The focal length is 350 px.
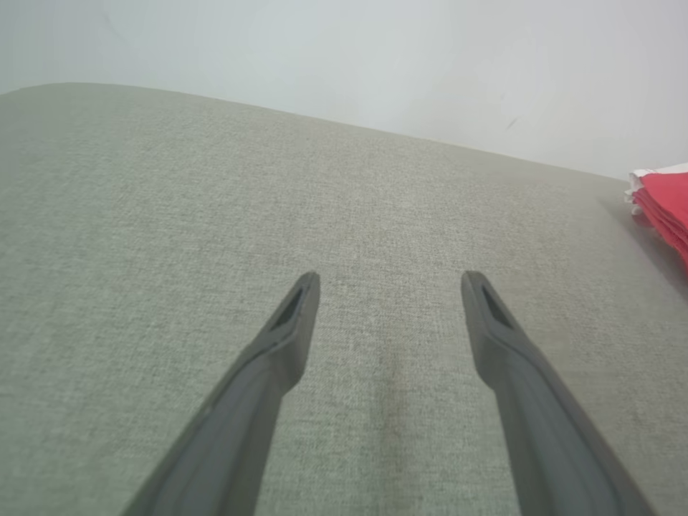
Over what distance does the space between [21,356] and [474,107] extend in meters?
0.596

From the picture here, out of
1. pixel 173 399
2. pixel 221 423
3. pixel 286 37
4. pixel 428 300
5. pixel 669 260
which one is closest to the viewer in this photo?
pixel 221 423

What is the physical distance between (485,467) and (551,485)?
0.314 ft

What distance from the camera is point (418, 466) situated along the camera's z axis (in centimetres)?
13.0

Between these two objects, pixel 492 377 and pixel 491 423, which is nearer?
pixel 492 377

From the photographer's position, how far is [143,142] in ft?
0.920

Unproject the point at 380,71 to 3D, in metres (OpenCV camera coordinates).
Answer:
(0.057, -0.281, 0.525)

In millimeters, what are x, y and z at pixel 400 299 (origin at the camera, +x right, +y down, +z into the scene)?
(31, 23, 186)

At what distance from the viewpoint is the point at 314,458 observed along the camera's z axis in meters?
0.130

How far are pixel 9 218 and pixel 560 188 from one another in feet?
1.423

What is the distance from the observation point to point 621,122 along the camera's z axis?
0.537 metres

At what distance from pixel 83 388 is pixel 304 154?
0.223m

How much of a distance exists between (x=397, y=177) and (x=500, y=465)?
0.735 ft

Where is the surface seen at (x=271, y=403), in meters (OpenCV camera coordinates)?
(-0.015, 0.031, 0.075)

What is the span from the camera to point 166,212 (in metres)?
0.218

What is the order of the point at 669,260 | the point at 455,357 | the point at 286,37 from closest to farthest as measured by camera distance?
the point at 455,357 < the point at 669,260 < the point at 286,37

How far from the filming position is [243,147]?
0.964 ft

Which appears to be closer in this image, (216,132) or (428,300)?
(428,300)

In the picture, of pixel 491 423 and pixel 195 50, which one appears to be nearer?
pixel 491 423

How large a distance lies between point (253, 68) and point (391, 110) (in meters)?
0.214

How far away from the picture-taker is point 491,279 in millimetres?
207

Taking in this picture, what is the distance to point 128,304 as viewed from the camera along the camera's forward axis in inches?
6.66

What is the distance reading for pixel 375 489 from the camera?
0.409 ft
